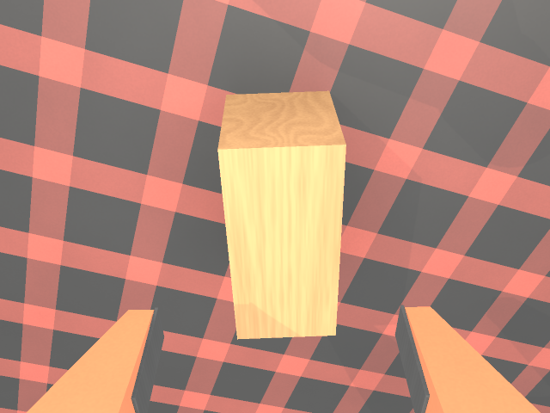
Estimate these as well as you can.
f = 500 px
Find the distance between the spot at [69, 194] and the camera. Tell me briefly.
Estimated at 18.8 centimetres.

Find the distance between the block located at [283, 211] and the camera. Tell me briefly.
Estimated at 14.6 centimetres.

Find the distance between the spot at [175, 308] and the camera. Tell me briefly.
Estimated at 22.2 centimetres.

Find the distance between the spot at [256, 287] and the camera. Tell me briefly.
Estimated at 16.3 centimetres.

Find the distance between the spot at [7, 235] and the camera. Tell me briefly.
Estimated at 19.8 centimetres.

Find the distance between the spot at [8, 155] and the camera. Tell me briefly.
Estimated at 17.9 centimetres.

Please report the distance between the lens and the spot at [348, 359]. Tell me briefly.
Around 24.4 centimetres.

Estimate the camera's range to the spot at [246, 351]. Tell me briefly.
23.9 centimetres or so.

